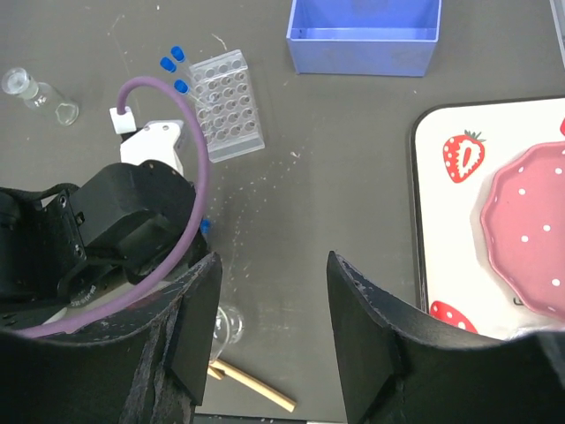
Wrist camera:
Along the gripper's pointing direction, the blue cap near (168, 65) lies ahead of the fingertips by 0.32 m.
Relative to the gripper, the blue cap near (168, 65) is on the left.
The pink plate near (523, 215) sits 0.34 m from the gripper's fingertips.
